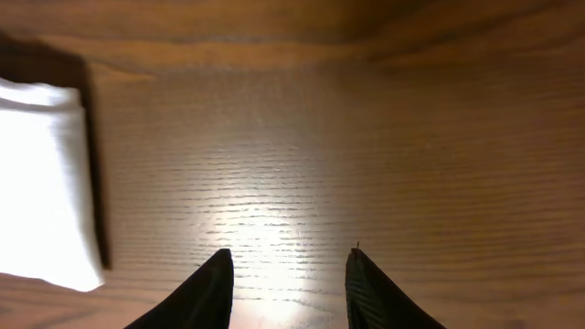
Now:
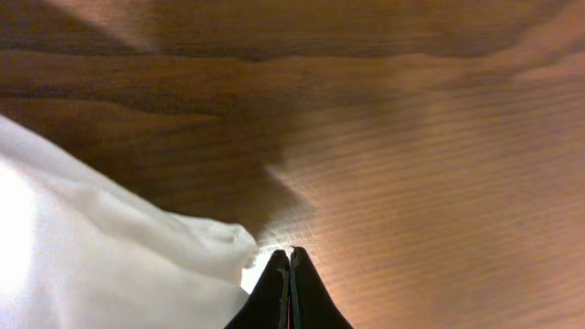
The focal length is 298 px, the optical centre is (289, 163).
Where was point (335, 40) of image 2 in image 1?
[228, 30]
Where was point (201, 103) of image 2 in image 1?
[148, 67]
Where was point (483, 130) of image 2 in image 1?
[356, 102]
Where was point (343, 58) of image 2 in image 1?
[235, 42]
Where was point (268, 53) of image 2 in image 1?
[186, 38]
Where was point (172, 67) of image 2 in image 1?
[133, 45]
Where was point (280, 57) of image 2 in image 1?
[193, 40]
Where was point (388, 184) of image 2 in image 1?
[274, 135]
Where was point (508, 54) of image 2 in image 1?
[374, 41]
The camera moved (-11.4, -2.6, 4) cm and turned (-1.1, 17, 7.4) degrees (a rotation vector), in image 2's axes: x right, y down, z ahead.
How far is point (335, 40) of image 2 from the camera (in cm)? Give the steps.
Same point in image 1: (228, 30)
Lens distortion: small
Corrected for the turn = (228, 30) rotated by (1.1, -17, -7.4) degrees = (105, 22)
Parallax in x = 105 − 335 = -230 px
Pixels from centre = 105 − 289 = -184 px
Depth = (focal length × move right − pixels from centre × move ahead) ÷ parallax = (298 × (-11.4) − (-184) × 4) ÷ (-230) = (-3397.2 − (-736)) ÷ (-230) = -2661.2 ÷ (-230) = 11.6 cm
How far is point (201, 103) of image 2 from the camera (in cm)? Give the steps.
Same point in image 1: (148, 67)
Lens distortion: small
Corrected for the turn = (148, 67) rotated by (1.1, -17, -7.4) degrees = (0, 68)
Parallax in x = 0 − 201 = -201 px
Pixels from centre = 0 − 289 = -289 px
Depth = (focal length × move right − pixels from centre × move ahead) ÷ parallax = (298 × (-11.4) − (-289) × 4) ÷ (-201) = (-3397.2 − (-1156)) ÷ (-201) = -2241.2 ÷ (-201) = 11.2 cm
